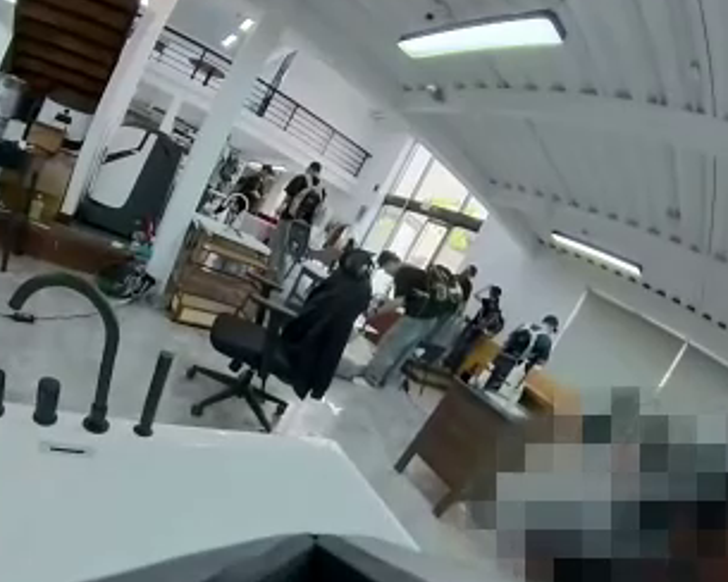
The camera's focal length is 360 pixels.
I need to know: is the faucet at (x=108, y=366) nearer the camera than the point at (x=461, y=118) is? Write 1 for yes and 0 for no.
Answer: 1
Say how far the faucet at (x=108, y=366) is from the point at (x=32, y=127). Answer in meters.
Answer: 3.02 m
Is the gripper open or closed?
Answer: It can't be told for sure, because only a dark pointed shape shows at the bottom edge and no separate jaws can be made out.
How far is it from the point at (x=232, y=110) over to the point at (x=597, y=91)? Answer in meters.
Answer: 2.49 m
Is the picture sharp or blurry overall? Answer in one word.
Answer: Blurry
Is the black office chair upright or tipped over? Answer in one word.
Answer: Upright
